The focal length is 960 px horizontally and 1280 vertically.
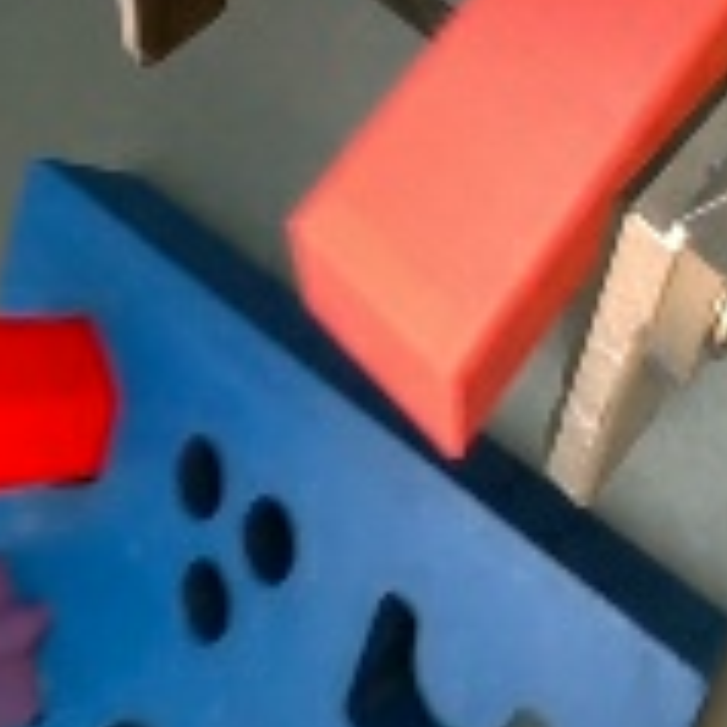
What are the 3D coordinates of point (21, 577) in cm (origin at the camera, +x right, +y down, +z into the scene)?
(-11.3, 5.3, 30.8)

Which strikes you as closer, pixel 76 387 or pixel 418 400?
pixel 418 400

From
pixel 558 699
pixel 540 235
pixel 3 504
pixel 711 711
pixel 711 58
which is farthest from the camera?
pixel 3 504

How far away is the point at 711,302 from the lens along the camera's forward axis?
10.5 cm

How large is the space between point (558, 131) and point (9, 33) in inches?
10.85

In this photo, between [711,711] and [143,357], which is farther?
[143,357]

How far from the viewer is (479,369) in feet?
0.557

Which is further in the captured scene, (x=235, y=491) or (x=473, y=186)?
(x=235, y=491)

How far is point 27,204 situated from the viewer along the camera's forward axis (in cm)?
30.4

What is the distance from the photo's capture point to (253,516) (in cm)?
26.9

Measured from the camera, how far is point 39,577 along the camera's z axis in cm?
30.4

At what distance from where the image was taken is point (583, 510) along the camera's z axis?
26.8cm

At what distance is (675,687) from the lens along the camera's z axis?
0.691ft

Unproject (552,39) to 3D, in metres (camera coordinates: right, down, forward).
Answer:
(0.036, -0.046, 0.187)

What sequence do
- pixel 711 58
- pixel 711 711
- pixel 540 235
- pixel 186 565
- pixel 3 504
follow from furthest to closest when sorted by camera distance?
pixel 3 504
pixel 186 565
pixel 711 711
pixel 711 58
pixel 540 235

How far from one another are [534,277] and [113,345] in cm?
15.7

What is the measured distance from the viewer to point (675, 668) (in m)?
0.211

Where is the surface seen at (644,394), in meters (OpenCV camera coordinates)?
(0.036, 0.003, 0.125)

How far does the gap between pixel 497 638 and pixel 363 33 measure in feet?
0.489

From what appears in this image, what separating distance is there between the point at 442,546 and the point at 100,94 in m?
0.200

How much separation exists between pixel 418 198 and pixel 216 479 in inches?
5.50

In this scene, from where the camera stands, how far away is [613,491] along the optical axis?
26.6cm

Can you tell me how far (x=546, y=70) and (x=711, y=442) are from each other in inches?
4.18
